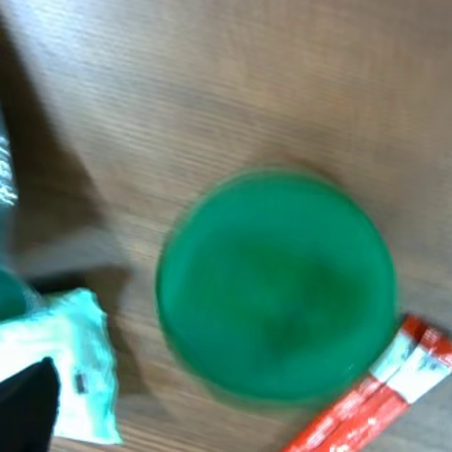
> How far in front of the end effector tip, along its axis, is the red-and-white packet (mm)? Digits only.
93
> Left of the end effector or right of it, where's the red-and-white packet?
right
